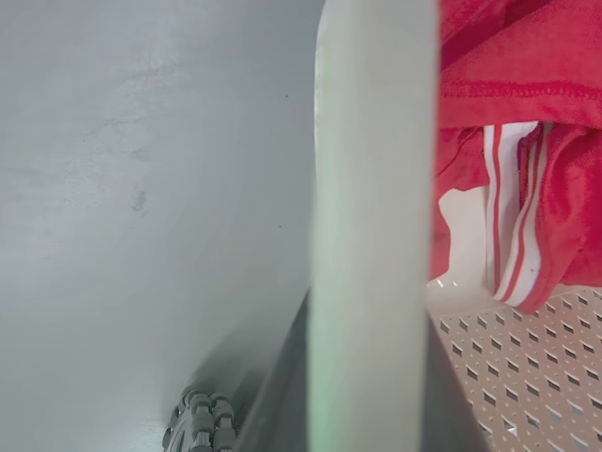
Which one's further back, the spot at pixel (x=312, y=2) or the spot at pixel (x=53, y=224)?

The spot at pixel (x=53, y=224) is more distant.

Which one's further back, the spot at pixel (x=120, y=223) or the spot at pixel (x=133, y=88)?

The spot at pixel (x=120, y=223) is more distant.

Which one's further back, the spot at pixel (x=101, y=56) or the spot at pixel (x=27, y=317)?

The spot at pixel (x=27, y=317) is more distant.

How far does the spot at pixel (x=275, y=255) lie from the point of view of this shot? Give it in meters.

Close to 0.397 m.

